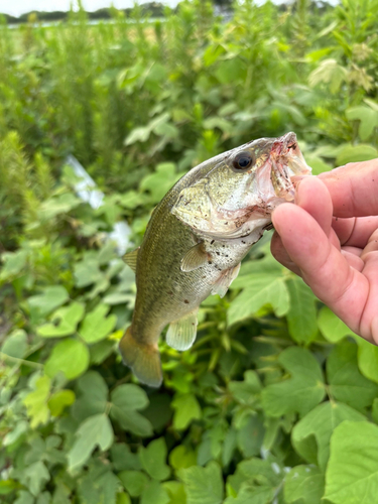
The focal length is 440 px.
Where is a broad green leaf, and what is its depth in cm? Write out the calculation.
Location: (321, 430)
Opposite edges: (299, 454), (345, 404)
Apparent size = √((345 - 299)² + (454 - 404)²) = 68 px
Real size ≈ 6.5 cm
Distance = focal length · real size / apparent size = 440 · 6.5 / 68 = 42.1 cm
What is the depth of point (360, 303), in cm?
35.1
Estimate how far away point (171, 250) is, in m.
0.38
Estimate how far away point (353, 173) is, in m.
0.37
